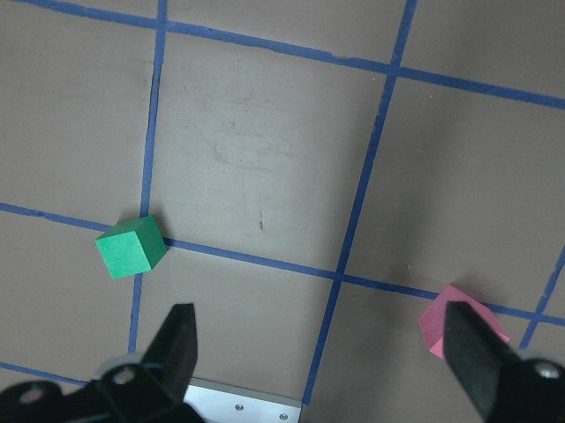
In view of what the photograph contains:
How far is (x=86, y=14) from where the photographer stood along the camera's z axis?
42.0cm

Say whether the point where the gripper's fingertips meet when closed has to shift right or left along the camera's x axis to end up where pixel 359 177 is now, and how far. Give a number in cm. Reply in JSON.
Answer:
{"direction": "right", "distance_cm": 6.5}

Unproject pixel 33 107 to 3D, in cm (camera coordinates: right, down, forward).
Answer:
(-28.3, -11.4, 45.5)

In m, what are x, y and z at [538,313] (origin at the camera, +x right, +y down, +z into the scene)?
(0.295, 0.123, 0.490)

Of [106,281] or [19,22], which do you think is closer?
[19,22]

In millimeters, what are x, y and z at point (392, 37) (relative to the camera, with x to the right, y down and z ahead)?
(101, -170, 405)

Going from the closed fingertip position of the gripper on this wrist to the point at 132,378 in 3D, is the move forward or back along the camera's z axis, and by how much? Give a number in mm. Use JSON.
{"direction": "back", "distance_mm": 61}

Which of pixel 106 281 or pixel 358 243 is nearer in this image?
pixel 358 243

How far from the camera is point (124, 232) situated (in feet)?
1.454

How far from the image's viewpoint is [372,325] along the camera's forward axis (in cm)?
51.1

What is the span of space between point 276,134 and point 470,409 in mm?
437

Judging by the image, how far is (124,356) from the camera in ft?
1.788

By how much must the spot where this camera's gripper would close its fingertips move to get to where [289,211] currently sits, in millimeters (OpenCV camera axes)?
(-12, -37, 313)

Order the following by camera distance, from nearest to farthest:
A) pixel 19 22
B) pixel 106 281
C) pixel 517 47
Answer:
pixel 517 47 → pixel 19 22 → pixel 106 281

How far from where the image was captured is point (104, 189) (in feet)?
1.575

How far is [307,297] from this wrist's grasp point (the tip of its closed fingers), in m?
0.353

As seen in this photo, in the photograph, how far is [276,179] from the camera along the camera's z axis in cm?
46.1

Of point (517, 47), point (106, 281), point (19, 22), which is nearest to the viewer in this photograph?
point (517, 47)

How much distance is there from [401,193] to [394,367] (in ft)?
0.766

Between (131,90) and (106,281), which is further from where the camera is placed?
(106,281)

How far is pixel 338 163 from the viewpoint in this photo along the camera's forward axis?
450mm

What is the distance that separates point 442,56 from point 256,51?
18.6 cm

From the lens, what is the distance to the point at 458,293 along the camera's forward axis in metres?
0.478

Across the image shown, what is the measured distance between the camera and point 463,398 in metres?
0.537

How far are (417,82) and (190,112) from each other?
0.782 feet

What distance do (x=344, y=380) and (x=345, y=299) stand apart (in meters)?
0.121

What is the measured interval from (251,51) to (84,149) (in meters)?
0.219
